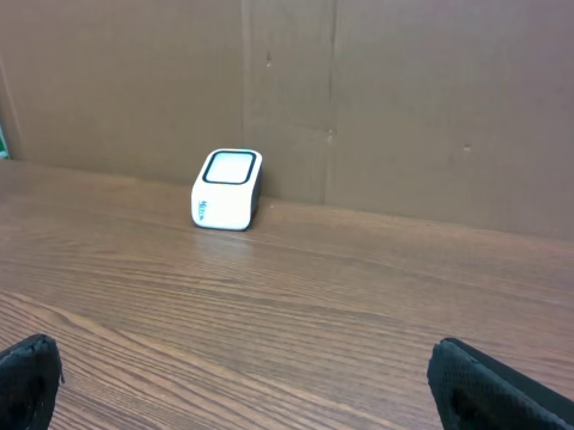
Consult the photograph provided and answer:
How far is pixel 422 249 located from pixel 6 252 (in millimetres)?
566

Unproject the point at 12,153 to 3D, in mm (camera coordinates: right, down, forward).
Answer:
(-682, -154, 896)

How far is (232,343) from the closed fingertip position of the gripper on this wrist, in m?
0.284

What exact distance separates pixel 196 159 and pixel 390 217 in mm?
361

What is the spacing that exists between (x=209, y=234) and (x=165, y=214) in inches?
4.35

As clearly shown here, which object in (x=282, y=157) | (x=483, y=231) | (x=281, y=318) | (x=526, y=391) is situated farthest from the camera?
(x=282, y=157)

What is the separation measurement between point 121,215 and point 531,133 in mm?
600

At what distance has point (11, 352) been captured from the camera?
7.4cm

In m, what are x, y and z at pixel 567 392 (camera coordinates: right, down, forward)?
(0.222, 0.141, 0.331)

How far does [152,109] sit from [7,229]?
32.3 cm

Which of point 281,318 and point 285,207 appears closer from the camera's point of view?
point 281,318

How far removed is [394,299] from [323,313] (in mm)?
83

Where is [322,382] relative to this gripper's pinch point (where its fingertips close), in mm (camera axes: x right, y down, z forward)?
(39, 105, 231)

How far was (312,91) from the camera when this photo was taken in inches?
23.59

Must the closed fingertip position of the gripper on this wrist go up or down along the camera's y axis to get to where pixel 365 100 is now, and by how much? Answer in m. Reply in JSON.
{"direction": "up", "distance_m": 0.202}

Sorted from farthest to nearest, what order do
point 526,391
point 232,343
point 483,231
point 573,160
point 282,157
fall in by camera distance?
point 282,157, point 483,231, point 573,160, point 232,343, point 526,391

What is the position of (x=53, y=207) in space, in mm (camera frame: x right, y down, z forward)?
(-407, -13, 636)

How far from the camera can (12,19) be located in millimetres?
735

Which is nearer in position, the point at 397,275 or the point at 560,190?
the point at 397,275

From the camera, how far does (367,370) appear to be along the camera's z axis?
0.339 meters

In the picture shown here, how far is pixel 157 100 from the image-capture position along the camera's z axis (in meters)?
0.697

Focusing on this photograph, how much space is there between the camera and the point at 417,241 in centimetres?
55.5

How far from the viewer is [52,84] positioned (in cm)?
76.7

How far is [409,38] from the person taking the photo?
0.532 metres

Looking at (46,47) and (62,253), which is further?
(46,47)

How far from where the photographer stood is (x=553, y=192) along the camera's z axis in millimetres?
551

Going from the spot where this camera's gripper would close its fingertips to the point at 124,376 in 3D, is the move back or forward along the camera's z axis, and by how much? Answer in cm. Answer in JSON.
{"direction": "forward", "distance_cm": 22.4}
